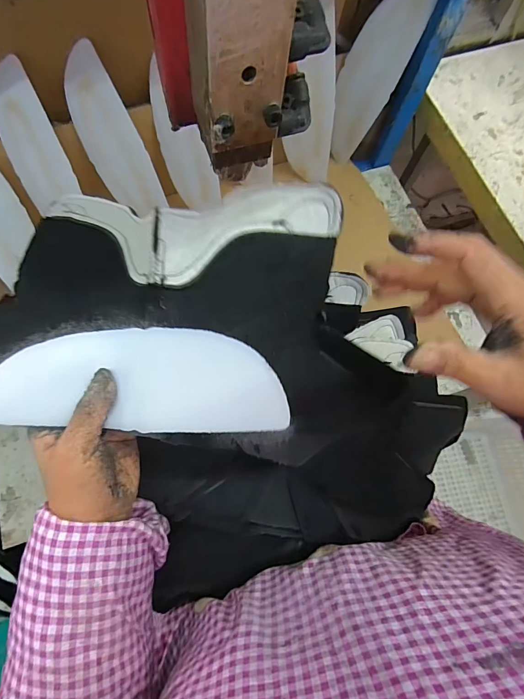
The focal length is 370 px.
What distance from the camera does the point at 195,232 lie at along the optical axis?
26.3 centimetres

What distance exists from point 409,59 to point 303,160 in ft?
0.542

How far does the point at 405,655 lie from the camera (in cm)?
20.3

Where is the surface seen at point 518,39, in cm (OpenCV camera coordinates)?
(40.8, -49.7, 61.7)

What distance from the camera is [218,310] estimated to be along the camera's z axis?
0.902ft

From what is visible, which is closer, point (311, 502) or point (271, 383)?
point (271, 383)

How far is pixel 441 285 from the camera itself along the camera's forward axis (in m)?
0.241

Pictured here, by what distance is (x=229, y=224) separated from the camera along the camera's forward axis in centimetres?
25.8

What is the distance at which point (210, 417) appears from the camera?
23.7cm

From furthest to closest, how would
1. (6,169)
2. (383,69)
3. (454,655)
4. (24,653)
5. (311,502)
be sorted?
1. (383,69)
2. (6,169)
3. (311,502)
4. (24,653)
5. (454,655)

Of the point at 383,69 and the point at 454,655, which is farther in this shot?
the point at 383,69

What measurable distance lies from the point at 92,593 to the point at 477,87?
2.567 feet

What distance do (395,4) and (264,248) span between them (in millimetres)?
396

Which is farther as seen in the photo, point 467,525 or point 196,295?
point 467,525

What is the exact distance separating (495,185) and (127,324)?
0.527 meters

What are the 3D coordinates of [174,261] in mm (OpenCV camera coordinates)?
(-66, -65, 267)

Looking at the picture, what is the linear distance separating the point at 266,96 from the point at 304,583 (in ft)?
1.024

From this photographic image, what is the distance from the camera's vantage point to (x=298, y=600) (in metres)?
0.268

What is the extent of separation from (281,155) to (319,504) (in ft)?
1.594

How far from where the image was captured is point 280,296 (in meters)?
0.274

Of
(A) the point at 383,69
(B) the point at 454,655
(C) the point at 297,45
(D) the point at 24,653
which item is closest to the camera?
(C) the point at 297,45

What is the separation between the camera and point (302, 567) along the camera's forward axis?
0.964 ft

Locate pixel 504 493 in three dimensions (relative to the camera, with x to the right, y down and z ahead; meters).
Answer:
(0.694, 0.416, 1.098)
